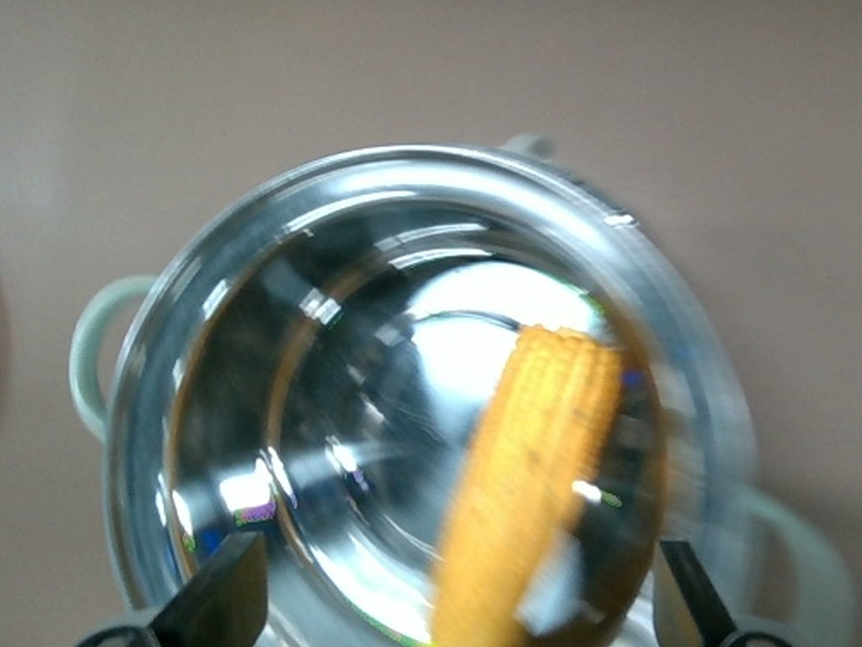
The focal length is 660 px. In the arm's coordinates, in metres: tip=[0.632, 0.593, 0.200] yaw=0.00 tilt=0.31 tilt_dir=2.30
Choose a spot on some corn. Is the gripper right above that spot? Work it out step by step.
Corn: at (541, 434)
Spot straight below the gripper: (538, 486)
Offset right in the image ≈ 0.002 m
Offset up in the image ≈ 0.022 m
Image right, in the arm's axes = (cos(yaw), sin(yaw)) = (cos(0.00), sin(0.00)) = (1.000, 0.000)
Image up, in the arm's axes = (-sin(yaw), cos(yaw)) = (0.000, 1.000)
Move = offset right * image right + offset up * image up = 0.002 * (1.000, 0.000) + 0.022 * (0.000, 1.000) = (0.002, 0.022) m
New position = tip + move = (0.632, 0.593) + (0.002, 0.022) = (0.634, 0.615) m
Distance to move = sqrt(0.002^2 + 0.022^2) = 0.022 m
Lined up (within 0.02 m)? 0.022 >= 0.02, so no
